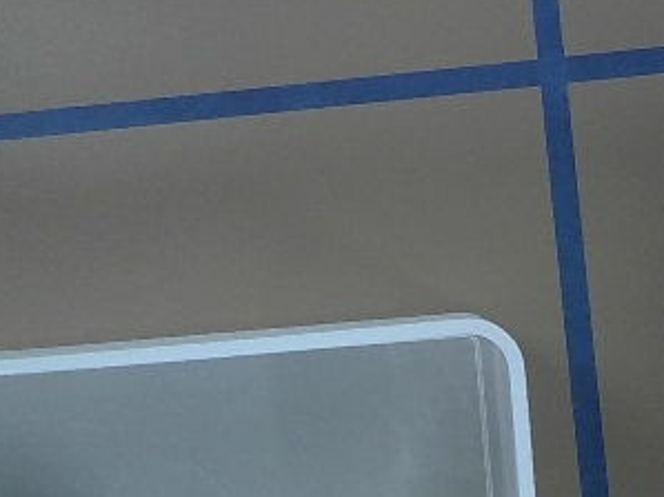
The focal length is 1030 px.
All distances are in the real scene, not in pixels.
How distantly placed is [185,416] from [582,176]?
172 millimetres

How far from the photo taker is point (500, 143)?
1.237 ft

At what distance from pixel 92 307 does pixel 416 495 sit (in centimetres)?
14.0

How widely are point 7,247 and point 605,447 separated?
0.771ft

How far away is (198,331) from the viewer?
40.0cm

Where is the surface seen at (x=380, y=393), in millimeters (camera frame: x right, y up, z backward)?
(18, -53, -389)

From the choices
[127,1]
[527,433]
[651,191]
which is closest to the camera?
[527,433]

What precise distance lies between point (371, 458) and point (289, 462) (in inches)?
1.20

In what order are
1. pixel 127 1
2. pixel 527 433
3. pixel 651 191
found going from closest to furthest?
pixel 527 433 → pixel 651 191 → pixel 127 1

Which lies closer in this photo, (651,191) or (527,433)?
(527,433)

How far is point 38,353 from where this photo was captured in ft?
1.347

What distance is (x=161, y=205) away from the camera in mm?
400

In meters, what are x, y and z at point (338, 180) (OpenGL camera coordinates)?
(0.003, 0.025, -0.388)

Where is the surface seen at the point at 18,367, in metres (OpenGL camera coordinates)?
(-0.116, -0.044, -0.412)

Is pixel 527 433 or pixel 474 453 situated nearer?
pixel 527 433

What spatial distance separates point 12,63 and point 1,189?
4.8 cm

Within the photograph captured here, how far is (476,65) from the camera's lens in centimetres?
37.7

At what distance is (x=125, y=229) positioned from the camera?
1.320 ft

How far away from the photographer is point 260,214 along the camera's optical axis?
0.393 metres

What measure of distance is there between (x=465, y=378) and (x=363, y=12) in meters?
0.142

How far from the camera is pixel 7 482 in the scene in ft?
1.359

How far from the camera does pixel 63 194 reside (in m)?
0.406

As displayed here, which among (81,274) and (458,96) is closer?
(458,96)
